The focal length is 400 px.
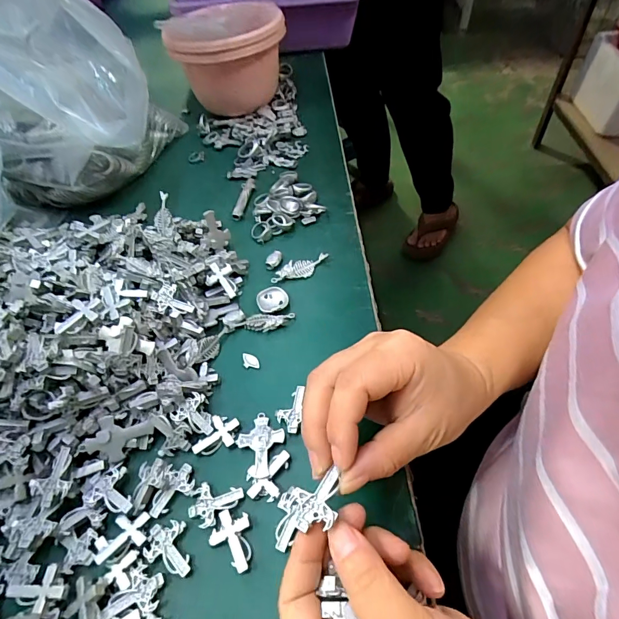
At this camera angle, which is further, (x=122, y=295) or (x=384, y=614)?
(x=122, y=295)

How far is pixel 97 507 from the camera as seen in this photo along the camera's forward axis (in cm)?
25.4

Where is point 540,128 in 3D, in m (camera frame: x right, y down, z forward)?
(0.848, -0.664, 1.468)

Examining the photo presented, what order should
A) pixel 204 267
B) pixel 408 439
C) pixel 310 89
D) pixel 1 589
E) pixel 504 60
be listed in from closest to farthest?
pixel 408 439 → pixel 1 589 → pixel 204 267 → pixel 310 89 → pixel 504 60

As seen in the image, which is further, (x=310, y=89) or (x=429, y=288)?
(x=429, y=288)

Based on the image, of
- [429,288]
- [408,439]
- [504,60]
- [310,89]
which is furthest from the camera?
[504,60]

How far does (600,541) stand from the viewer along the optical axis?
7.12 inches

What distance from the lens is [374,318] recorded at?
0.336 meters

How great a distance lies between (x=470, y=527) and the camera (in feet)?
0.988

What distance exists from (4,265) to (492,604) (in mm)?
438

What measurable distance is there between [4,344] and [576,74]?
5.992 ft

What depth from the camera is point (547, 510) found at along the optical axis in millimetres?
208

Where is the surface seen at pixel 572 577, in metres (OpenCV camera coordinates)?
(0.127, 0.129, 0.192)

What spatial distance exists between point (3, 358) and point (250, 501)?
18.5cm

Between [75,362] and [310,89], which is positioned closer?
[75,362]

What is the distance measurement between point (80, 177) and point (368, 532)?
0.433 m

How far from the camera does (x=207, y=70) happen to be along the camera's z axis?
0.471 metres

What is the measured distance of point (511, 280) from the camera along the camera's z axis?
319mm

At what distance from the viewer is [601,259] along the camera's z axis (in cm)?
22.4

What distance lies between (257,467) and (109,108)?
13.73 inches

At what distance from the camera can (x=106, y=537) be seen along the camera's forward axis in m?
0.249

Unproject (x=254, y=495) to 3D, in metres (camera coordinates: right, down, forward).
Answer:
(-0.035, 0.119, 0.255)

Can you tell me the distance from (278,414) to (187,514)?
84 millimetres
